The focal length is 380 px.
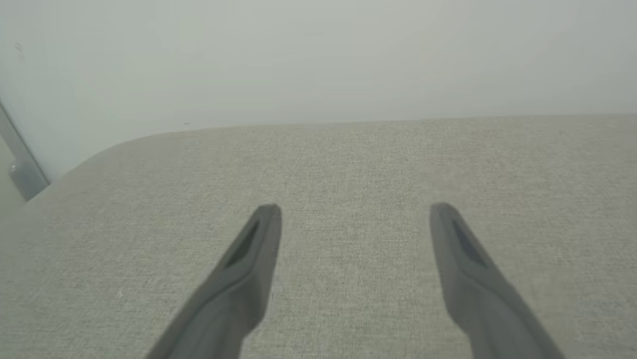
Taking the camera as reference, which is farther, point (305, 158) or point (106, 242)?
point (305, 158)

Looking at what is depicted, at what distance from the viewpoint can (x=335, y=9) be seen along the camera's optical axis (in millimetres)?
519

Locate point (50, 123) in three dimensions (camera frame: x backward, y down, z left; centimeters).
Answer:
(-73.4, -10.0, 48.0)

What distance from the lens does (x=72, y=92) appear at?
68.4cm

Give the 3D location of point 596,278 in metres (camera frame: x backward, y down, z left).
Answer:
(-0.188, 0.055, -0.153)

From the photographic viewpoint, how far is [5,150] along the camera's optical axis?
740 millimetres

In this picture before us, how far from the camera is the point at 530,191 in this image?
25.7 centimetres

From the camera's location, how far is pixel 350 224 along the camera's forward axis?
26.0 cm

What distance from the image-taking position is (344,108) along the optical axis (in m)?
0.591

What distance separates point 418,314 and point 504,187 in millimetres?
131

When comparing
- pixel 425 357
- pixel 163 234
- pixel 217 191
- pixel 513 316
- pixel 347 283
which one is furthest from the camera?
pixel 217 191

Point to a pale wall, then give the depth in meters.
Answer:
[372,16], 0.514 meters

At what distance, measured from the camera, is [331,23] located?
530 mm

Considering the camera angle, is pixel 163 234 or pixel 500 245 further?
pixel 163 234

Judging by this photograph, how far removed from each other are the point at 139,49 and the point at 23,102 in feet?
0.896

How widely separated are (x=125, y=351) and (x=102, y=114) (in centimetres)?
59.0

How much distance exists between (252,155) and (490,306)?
1.091ft

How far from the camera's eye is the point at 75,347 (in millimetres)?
218
